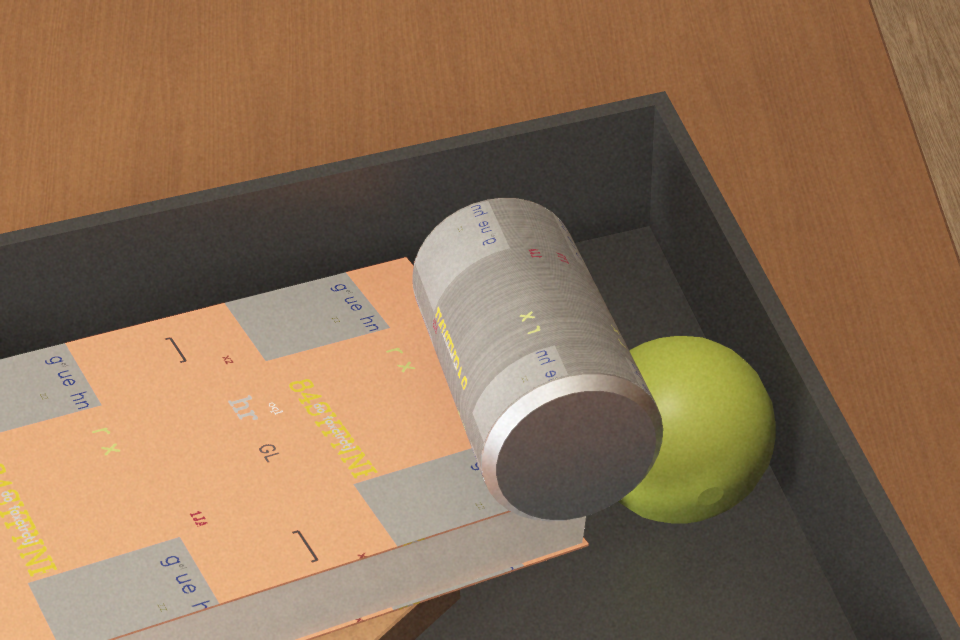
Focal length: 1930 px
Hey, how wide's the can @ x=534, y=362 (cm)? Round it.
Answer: 6
